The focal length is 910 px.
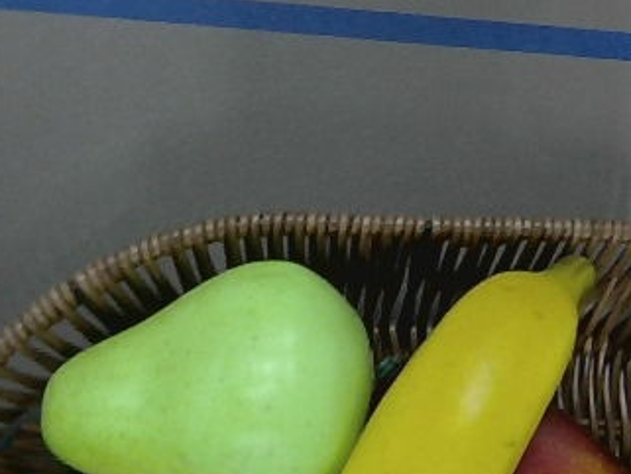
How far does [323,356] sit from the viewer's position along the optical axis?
0.766 ft

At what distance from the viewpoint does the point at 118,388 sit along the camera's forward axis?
0.243 metres

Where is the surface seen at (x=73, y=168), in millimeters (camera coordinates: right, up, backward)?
(-79, 23, -301)

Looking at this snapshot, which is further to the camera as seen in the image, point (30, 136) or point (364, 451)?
point (30, 136)

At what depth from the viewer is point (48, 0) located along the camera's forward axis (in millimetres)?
301

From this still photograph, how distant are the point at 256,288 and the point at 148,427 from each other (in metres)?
0.045

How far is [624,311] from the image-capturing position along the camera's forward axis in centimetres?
29.2

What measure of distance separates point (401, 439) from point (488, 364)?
28 millimetres

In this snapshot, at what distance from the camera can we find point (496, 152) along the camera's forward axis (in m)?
0.310

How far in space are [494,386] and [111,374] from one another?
10.1 cm

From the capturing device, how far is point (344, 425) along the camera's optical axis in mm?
234

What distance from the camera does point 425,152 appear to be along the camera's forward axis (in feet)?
1.012

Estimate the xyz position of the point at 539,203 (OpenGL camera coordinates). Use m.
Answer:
(0.078, 0.012, -0.311)

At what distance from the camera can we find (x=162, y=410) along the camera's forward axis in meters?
0.236

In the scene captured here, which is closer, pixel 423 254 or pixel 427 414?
pixel 427 414

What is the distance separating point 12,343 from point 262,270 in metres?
0.074

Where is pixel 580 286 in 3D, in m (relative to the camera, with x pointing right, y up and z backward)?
(0.075, -0.014, -0.256)

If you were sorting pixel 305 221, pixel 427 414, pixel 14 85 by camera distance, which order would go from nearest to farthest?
pixel 427 414
pixel 305 221
pixel 14 85

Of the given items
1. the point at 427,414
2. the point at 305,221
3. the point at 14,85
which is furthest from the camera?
the point at 14,85

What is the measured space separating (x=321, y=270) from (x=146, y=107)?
0.272 feet

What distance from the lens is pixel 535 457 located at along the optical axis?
0.229 meters

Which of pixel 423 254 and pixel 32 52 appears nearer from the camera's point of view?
pixel 423 254

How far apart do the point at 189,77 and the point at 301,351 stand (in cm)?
11.5
